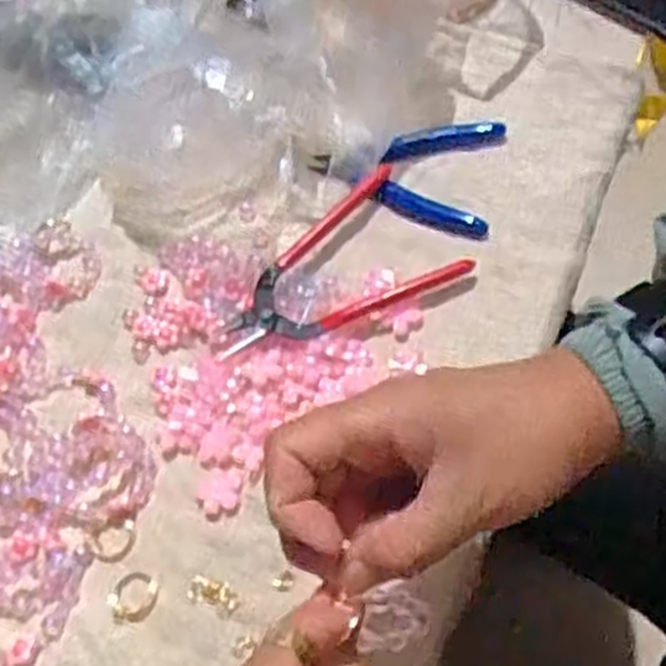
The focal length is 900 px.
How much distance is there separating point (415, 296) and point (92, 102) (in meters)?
0.251

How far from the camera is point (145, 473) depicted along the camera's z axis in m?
0.500

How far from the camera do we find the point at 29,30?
58.4 centimetres

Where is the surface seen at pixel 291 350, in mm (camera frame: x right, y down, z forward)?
(-22, 9, 502)

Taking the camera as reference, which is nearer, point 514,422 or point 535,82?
point 514,422

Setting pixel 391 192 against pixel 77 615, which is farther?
pixel 391 192

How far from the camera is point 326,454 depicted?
1.098ft

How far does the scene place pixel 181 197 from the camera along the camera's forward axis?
564 millimetres

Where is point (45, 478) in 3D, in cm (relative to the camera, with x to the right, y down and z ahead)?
(-15.1, 7.6, 50.2)

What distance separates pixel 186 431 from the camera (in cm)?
50.1

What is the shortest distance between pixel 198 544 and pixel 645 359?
0.256 metres

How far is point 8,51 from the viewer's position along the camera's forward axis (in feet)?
1.941

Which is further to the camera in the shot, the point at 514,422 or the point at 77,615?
the point at 77,615

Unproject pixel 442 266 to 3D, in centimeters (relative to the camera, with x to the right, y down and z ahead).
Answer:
(6.4, -3.9, 51.9)

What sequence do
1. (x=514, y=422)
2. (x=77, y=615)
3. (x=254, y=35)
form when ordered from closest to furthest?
(x=514, y=422)
(x=77, y=615)
(x=254, y=35)

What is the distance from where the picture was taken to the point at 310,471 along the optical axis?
33.4cm

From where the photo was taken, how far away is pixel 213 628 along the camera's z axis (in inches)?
18.12

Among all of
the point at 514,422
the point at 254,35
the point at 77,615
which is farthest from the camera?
the point at 254,35

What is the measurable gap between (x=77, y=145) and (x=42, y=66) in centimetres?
5.5

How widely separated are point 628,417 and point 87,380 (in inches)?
12.52

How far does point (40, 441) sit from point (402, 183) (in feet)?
0.827

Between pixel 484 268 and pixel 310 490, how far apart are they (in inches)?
8.86

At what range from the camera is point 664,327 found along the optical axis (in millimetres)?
336
